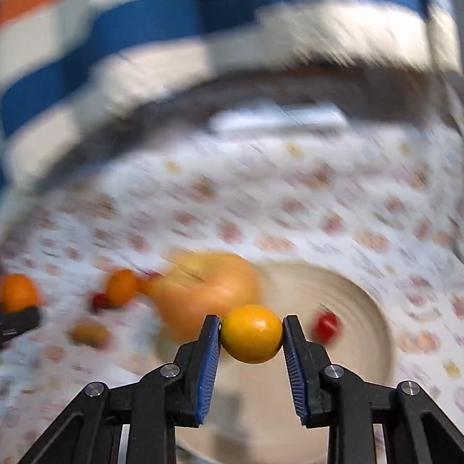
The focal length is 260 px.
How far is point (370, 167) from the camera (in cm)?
25.5
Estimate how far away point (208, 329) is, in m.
0.104
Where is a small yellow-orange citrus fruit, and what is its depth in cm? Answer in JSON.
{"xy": [252, 334], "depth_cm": 10.7}
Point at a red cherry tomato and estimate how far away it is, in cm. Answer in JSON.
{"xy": [326, 326], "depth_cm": 19.5}
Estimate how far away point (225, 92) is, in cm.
32.9
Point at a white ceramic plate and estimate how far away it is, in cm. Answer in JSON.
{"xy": [369, 308], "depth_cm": 20.2}
